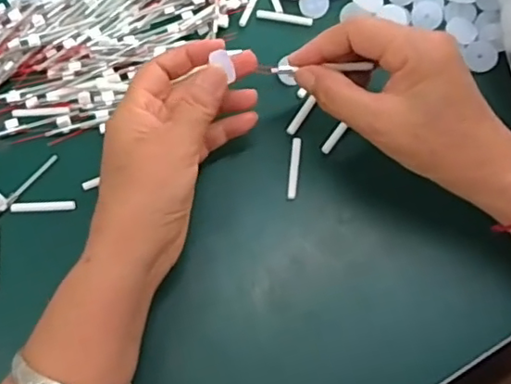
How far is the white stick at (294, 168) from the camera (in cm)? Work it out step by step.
Edge pixels: (297, 136), (291, 200)
Physical span ~ 4.0 cm
Apparent span = sqrt((297 - 291)**2 + (200 - 136)**2) = 64 px
Focal length ~ 580 px
Distance = focal length * physical span / apparent span = 580 * 4.0 / 64 = 36.2 cm
